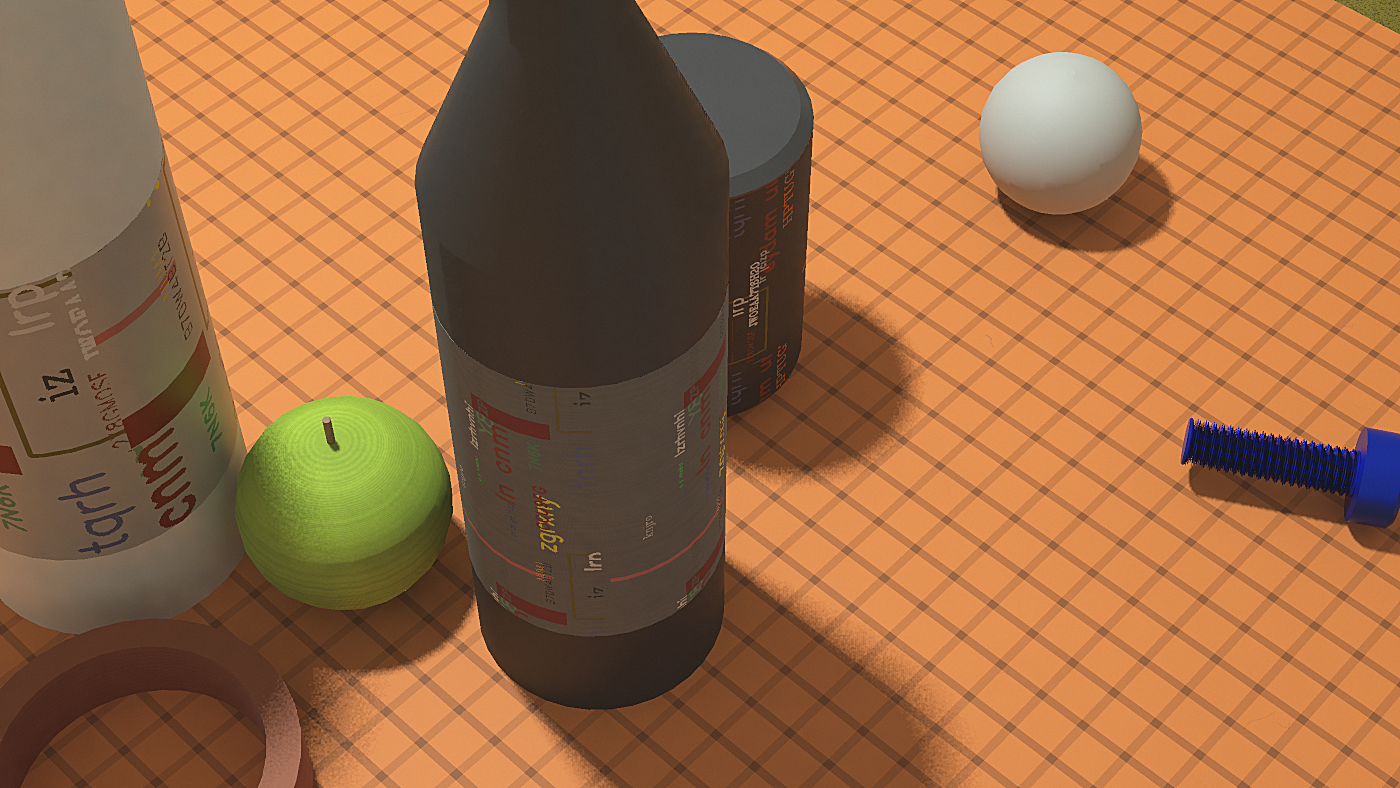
nearer to lens (the spot at pixel x=1054, y=0 / the bolt at x=1309, y=465): bolt at x=1309, y=465
nearest pick (the spot at pixel x=1147, y=12, the ball at x=1060, y=133): ball at x=1060, y=133
more remote of the spot at pixel x=1158, y=151 and the spot at pixel x=1282, y=662: spot at pixel x=1158, y=151
